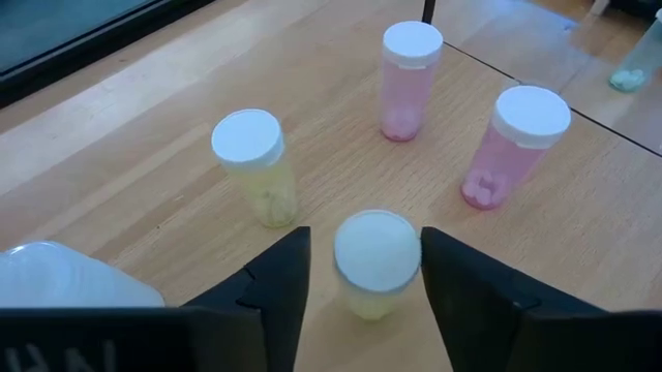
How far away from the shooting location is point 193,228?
0.575 feet

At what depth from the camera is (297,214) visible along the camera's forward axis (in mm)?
177

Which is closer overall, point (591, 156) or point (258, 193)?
point (258, 193)

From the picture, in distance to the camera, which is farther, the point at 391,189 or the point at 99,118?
the point at 99,118

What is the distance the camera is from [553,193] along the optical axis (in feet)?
0.573

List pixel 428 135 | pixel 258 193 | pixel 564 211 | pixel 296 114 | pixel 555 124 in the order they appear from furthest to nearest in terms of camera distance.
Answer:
pixel 296 114 → pixel 428 135 → pixel 564 211 → pixel 258 193 → pixel 555 124

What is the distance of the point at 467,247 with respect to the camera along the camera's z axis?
3.46 inches

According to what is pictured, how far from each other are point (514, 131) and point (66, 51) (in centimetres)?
37.8

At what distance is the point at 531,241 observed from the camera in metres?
0.162

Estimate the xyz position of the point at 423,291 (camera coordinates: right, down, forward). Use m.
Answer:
(0.041, 0.047, 0.153)

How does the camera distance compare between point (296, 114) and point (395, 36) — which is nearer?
point (395, 36)

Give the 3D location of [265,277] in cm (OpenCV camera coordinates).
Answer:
(-1.5, 1.9, 7.1)

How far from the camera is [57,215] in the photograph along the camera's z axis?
23.5cm

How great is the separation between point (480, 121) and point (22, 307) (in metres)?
0.222

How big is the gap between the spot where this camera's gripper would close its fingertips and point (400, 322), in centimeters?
5.8

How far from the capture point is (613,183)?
0.577 ft

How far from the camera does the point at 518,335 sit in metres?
0.057

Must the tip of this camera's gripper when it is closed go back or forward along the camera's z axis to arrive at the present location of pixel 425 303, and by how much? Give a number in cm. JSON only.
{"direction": "forward", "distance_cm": 4.1}

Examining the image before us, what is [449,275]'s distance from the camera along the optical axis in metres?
0.083

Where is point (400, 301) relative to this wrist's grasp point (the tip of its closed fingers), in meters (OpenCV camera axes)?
(0.020, 0.032, 0.042)

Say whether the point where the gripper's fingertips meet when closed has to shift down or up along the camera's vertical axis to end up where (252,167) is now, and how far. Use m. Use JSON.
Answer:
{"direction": "up", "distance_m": 0.027}

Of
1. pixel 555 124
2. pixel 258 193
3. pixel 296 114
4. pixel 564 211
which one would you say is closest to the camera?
pixel 555 124

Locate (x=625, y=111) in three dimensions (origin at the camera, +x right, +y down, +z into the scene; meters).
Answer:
(0.228, -0.061, 0.260)

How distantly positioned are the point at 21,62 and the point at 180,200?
0.222 meters

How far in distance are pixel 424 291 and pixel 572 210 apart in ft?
0.295

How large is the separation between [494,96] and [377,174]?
9.6 cm

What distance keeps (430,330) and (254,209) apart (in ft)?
0.317
